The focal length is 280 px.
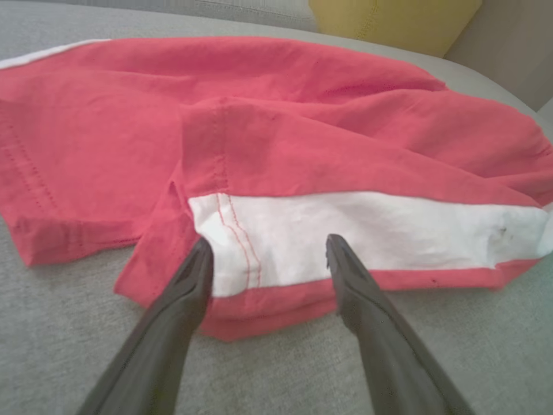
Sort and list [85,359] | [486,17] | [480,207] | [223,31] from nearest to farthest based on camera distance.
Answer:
[85,359] < [480,207] < [223,31] < [486,17]

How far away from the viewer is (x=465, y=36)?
0.67 meters

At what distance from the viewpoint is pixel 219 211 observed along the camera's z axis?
0.11 meters

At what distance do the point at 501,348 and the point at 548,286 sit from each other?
0.09 metres

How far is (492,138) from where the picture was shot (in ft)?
0.58

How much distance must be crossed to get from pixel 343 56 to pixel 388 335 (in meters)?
0.17

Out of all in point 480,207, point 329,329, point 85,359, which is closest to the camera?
point 85,359

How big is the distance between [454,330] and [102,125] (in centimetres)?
20.4

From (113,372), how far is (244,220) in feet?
0.21

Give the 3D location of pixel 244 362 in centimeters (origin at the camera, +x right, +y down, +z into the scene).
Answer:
(-1.2, 6.0, 10.6)

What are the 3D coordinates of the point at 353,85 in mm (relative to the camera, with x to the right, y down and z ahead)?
(49, -78, 183)

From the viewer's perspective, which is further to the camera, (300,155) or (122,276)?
(300,155)

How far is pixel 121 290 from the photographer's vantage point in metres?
0.09

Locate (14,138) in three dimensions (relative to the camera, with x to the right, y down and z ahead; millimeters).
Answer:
(-104, -28, 107)

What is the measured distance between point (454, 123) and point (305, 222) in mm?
117

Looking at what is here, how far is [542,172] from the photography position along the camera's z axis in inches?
7.32

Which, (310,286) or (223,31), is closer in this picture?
(310,286)

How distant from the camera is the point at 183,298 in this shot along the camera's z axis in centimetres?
7.6

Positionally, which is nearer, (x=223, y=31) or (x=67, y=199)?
(x=67, y=199)

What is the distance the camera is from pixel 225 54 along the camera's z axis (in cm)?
17.3

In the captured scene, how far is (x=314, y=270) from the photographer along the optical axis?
0.11 meters

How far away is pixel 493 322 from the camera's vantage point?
0.529 ft

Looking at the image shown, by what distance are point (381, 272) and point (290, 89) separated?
124 mm
